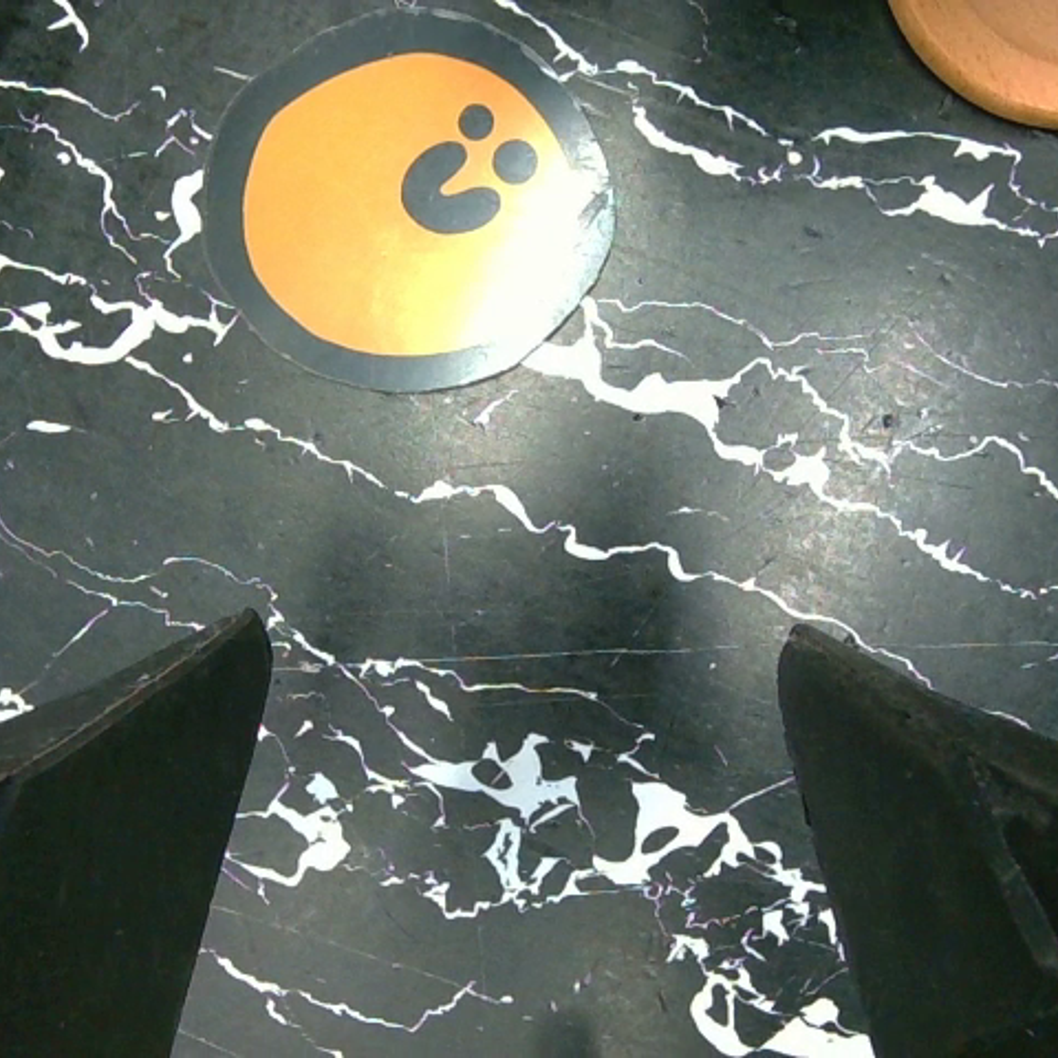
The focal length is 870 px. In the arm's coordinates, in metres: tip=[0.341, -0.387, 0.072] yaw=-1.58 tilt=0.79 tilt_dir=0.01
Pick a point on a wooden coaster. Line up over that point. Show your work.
Wooden coaster: at (1056, 65)
Going straight down, the gripper lands at: (527, 598)
Error right in the image ≈ 0.110 m
Error up in the image ≈ 0.114 m
Image right, in the arm's axes = (cos(yaw), sin(yaw)) = (cos(-1.58), sin(-1.58)) = (-0.009, -1.000)
Image up, in the arm's axes = (-sin(yaw), cos(yaw)) = (1.000, -0.009)
Move = error right × image right + error up × image up = 0.110 × (-0.009, -1.000) + 0.114 × (1.000, -0.009) = (0.113, -0.111) m
New position = tip + move = (0.341, -0.387) + (0.113, -0.111) = (0.454, -0.498) m
Distance to move = √(0.113² + (-0.111)²) = 0.158 m
Lined up to begin with (within 0.02 m)? 0.158 ≥ 0.02, so no
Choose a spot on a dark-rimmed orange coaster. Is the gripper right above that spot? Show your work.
Dark-rimmed orange coaster: at (408, 199)
Going straight down, the gripper lands at: (527, 598)
Error right in the image ≈ -0.027 m
Error up in the image ≈ 0.090 m
Image right, in the arm's axes = (cos(yaw), sin(yaw)) = (cos(-1.58), sin(-1.58)) = (-0.009, -1.000)
Image up, in the arm's axes = (-sin(yaw), cos(yaw)) = (1.000, -0.009)
Move = error right × image right + error up × image up = -0.027 × (-0.009, -1.000) + 0.090 × (1.000, -0.009) = (0.090, 0.026) m
New position = tip + move = (0.341, -0.387) + (0.090, 0.026) = (0.431, -0.361) m
Distance to move = √(0.090² + 0.026²) = 0.094 m
Lined up (within 0.02 m)? 0.094 ≥ 0.02, so no
